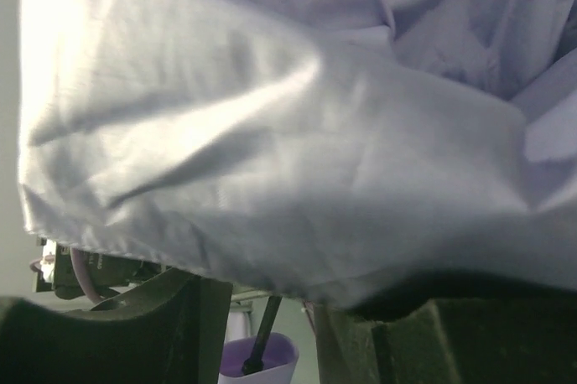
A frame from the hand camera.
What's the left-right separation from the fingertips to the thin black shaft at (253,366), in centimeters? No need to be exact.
left: 1 centimeter
